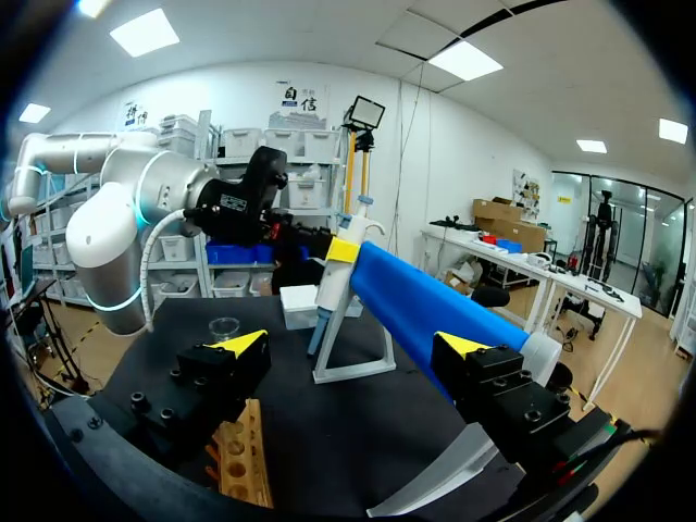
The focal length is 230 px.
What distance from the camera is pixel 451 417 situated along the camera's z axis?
0.951 ft

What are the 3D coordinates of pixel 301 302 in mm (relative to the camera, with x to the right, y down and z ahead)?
(-128, 122, 559)

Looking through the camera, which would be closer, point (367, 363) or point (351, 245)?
point (351, 245)

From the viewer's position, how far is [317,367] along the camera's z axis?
0.382m

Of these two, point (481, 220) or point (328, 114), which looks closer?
point (328, 114)

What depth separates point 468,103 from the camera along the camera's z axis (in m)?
2.508

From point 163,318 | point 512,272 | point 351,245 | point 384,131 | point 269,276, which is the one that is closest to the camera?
point 351,245

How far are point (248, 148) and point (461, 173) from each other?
8.815ft

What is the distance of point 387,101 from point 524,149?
10.253 feet

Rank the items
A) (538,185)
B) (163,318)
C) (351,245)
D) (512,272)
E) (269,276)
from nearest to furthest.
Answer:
(351,245), (163,318), (269,276), (512,272), (538,185)

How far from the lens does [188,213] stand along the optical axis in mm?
182

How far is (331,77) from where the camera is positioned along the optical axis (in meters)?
1.978

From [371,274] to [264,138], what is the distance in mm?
1836

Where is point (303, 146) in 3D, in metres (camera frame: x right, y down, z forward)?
(-0.406, -0.898, 1.730)

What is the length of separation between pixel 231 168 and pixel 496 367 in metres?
2.313

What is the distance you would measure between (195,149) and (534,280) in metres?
4.593

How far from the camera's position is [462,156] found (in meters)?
2.760

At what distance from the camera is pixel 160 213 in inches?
7.52

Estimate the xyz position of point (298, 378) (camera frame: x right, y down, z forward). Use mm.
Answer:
(-104, 239, 385)

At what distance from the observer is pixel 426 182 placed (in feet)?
8.759

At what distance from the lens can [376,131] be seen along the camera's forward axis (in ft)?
7.561

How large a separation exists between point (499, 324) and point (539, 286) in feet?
5.355

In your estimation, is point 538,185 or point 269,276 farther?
point 538,185
